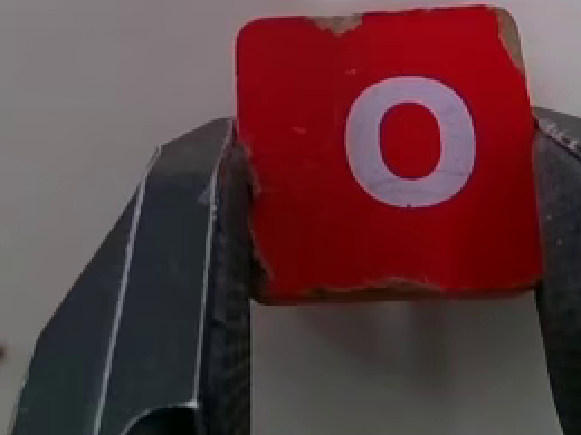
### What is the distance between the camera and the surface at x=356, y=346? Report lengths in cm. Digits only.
10.2

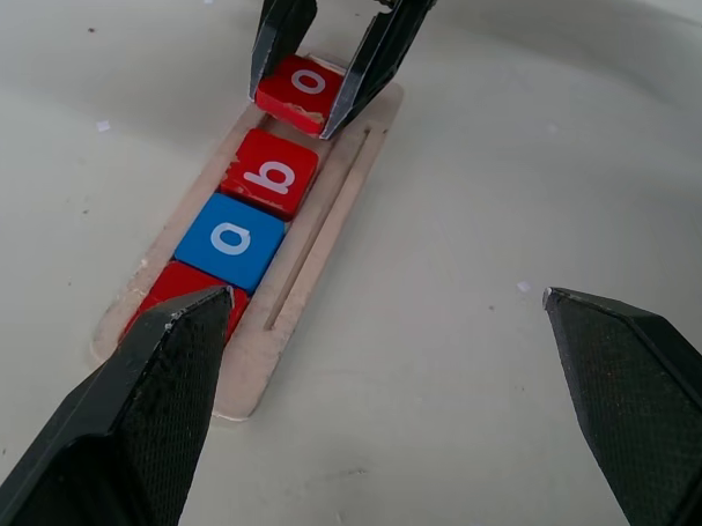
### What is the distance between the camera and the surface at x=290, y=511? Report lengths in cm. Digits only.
13.7

